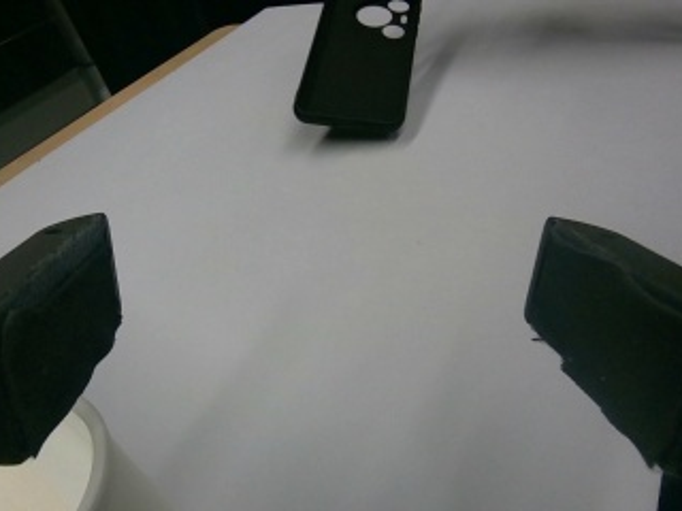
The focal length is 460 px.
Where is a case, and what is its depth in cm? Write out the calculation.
Position in the image: (363, 56)
Endpoints: (307, 58), (410, 73)
Size in pixels = √((410 − 307)² + (73 − 58)²) = 104 px
Physical size ≈ 7.7 cm
Depth = focal length × physical size ÷ size in pixels = 460 × 7.7 ÷ 104 = 34.1 cm
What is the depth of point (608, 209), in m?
0.231
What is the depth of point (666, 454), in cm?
6.6
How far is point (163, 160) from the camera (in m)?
0.390
